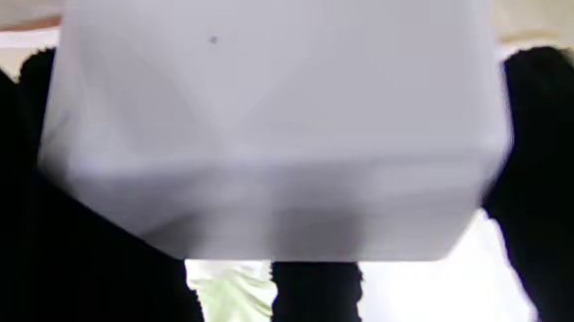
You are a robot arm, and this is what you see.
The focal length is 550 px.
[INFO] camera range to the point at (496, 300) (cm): 41
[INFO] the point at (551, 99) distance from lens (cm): 8
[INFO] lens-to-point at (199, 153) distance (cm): 7
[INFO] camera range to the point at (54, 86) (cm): 7
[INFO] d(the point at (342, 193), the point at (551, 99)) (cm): 3
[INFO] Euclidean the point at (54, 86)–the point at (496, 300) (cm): 39
